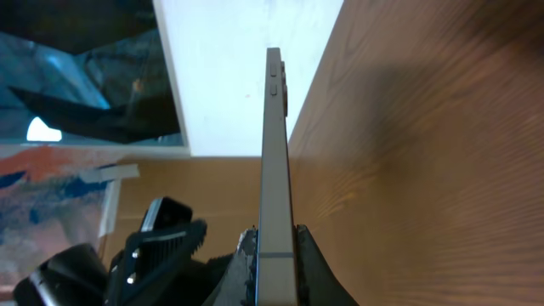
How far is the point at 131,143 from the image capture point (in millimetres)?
1018

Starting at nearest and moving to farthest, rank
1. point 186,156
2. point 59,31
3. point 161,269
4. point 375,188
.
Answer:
point 161,269, point 375,188, point 59,31, point 186,156

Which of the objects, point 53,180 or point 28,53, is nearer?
point 28,53

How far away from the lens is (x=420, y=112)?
0.33 metres

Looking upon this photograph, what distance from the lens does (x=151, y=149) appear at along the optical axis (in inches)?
40.20

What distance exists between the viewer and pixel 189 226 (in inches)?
8.02

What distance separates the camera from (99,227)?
0.87m

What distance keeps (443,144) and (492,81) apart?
2.97 inches

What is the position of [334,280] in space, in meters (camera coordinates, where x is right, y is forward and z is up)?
(0.014, 0.061, -0.029)

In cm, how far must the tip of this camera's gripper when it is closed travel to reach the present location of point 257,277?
2.7

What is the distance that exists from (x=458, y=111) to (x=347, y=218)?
0.29 metres

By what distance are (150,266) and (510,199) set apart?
284 mm

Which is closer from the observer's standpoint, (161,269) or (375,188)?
(161,269)

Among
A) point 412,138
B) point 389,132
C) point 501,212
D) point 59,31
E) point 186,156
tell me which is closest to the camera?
point 501,212

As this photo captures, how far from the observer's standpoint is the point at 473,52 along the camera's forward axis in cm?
25.5

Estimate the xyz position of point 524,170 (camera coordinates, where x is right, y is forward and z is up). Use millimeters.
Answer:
(197, 211, -14)

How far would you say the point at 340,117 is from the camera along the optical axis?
1.801 ft

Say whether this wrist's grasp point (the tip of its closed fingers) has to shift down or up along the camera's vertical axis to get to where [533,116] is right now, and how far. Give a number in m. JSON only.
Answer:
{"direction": "up", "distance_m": 0.062}

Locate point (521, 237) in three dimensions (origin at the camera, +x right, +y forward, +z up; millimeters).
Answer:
(196, 213, -67)

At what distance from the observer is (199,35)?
1.942 ft

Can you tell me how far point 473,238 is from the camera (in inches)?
9.96

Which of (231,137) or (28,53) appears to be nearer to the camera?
(28,53)

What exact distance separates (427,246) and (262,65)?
1.696ft

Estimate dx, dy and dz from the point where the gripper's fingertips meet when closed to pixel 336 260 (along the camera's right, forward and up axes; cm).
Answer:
(13.5, 46.2, -18.5)

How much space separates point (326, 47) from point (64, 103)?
78.9 cm

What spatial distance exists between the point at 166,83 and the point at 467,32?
27.62 inches

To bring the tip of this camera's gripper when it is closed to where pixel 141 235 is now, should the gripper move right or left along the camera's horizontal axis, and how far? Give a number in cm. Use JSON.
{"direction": "left", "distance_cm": 10.2}
